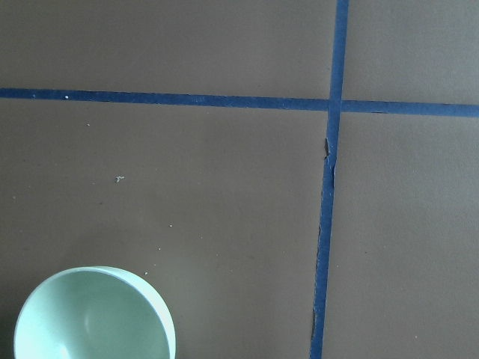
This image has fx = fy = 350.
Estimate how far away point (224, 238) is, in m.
0.312
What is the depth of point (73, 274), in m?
0.282
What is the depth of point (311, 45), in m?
0.299
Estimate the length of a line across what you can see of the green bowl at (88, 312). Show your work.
Actual size ~ 12.0 cm
Opposite edges: (20, 312), (168, 312)
Apparent size = 168 - 20 = 148 px
